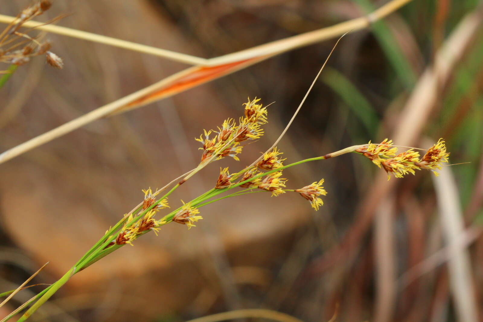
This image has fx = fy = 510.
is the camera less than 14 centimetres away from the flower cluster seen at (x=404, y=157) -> Yes
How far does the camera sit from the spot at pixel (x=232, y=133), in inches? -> Approximately 4.5 inches
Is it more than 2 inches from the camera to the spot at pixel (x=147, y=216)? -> Yes
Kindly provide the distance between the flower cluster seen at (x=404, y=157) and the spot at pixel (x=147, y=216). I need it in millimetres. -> Approximately 56 millimetres
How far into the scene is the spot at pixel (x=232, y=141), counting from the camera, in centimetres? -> Approximately 11.1 centimetres
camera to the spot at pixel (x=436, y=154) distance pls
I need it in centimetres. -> Approximately 11.1 centimetres
